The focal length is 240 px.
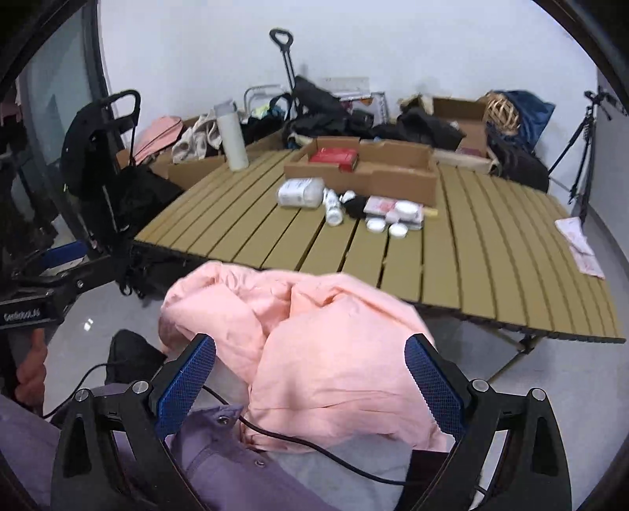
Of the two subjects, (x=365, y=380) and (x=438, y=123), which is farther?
(x=438, y=123)

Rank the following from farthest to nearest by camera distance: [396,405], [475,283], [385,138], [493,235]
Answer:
[385,138] > [493,235] > [475,283] > [396,405]

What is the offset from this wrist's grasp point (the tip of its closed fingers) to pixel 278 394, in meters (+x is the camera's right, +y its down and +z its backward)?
(-0.029, 0.077, -0.064)

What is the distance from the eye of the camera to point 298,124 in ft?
2.65

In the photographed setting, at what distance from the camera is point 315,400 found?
0.591 feet

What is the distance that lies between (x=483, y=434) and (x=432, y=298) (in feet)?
0.88

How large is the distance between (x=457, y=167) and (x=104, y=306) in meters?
1.75

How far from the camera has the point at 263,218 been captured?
18.19 inches

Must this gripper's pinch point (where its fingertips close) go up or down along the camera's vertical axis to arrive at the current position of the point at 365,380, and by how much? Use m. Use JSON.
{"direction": "down", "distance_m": 0.061}

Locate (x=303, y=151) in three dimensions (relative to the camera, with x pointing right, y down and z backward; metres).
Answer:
(-0.018, -0.293, -0.565)

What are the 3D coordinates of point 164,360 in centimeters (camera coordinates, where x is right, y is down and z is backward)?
(-21.7, 13.9, -29.5)

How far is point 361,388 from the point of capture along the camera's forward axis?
185 mm

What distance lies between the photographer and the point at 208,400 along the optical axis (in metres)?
0.21

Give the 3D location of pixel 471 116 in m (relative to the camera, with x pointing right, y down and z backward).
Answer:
(0.561, -0.525, -0.580)

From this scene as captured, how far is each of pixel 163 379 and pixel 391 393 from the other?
186 mm

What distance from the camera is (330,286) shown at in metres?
0.27

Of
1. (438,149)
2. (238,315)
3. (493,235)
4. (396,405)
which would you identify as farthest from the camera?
(438,149)

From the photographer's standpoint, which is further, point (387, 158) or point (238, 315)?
point (387, 158)

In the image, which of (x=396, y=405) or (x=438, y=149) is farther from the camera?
(x=438, y=149)

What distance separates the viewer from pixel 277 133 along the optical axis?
98.1 centimetres

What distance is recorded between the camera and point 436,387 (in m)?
0.07

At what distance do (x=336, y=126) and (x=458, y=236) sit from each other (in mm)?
617

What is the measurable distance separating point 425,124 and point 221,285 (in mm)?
693

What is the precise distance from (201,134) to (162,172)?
437 millimetres

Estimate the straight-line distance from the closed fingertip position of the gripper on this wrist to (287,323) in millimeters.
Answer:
118

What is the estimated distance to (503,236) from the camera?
1.160 ft

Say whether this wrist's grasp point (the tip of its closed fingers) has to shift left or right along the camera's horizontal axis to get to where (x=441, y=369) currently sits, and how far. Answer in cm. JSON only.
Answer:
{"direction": "right", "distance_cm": 4.8}
